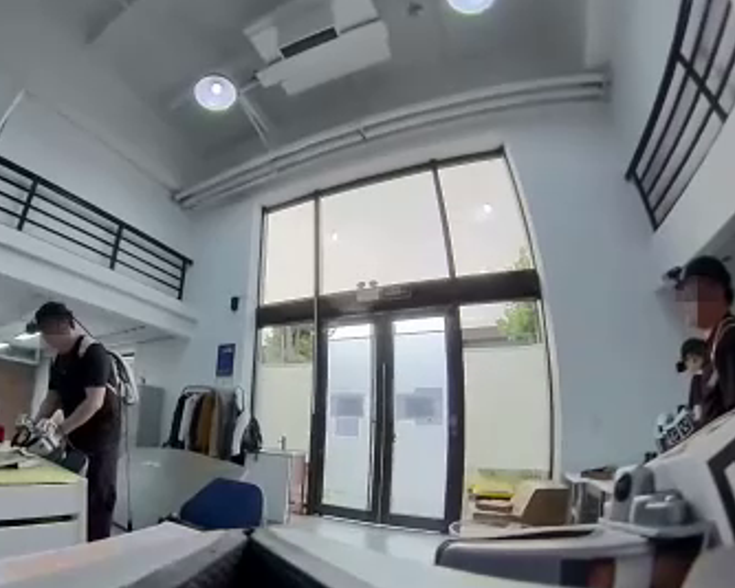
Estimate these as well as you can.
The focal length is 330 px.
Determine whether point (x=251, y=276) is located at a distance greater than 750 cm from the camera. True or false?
False

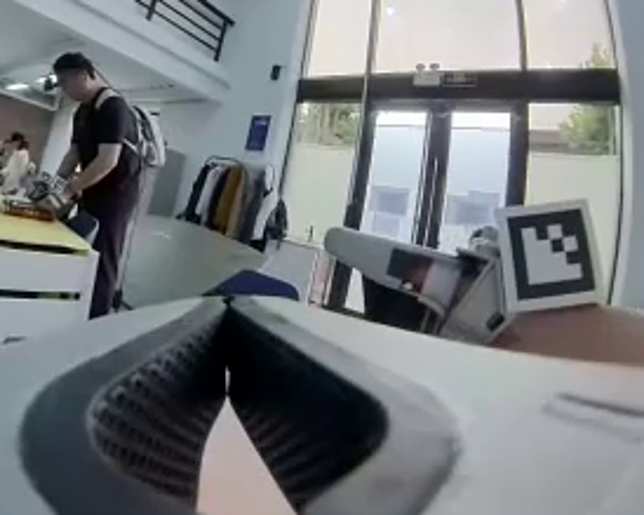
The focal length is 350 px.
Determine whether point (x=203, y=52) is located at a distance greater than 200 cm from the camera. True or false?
True

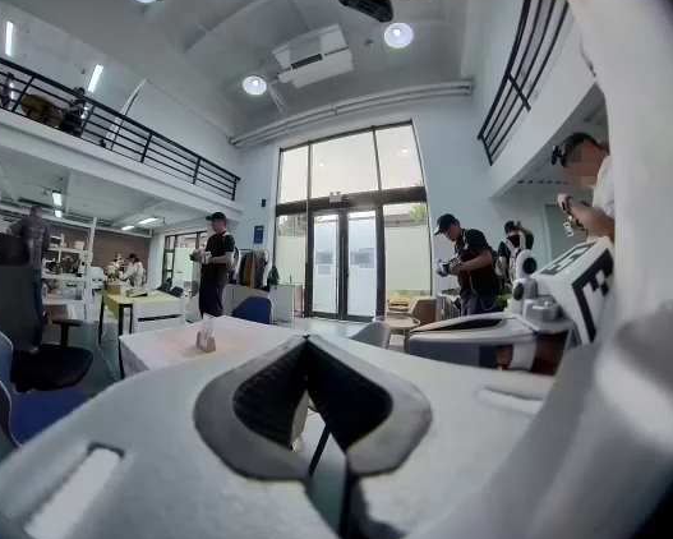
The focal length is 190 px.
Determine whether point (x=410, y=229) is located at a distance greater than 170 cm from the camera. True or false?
True

